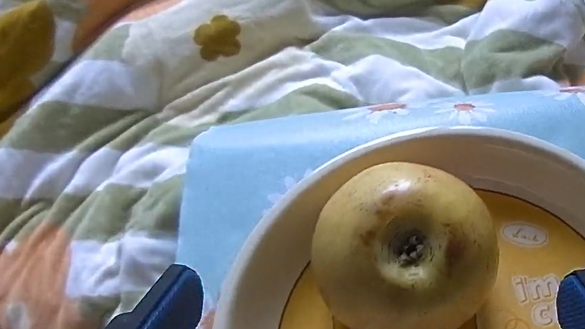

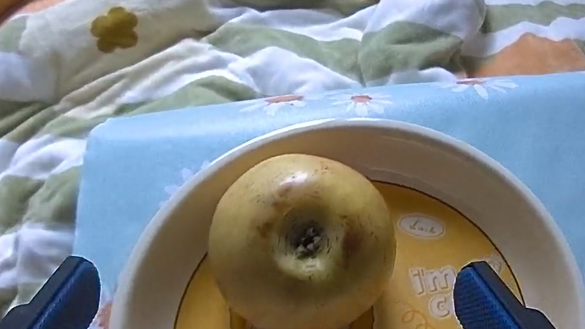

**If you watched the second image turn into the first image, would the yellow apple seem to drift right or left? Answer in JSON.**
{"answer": "right"}

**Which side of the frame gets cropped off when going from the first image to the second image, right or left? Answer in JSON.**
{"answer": "left"}

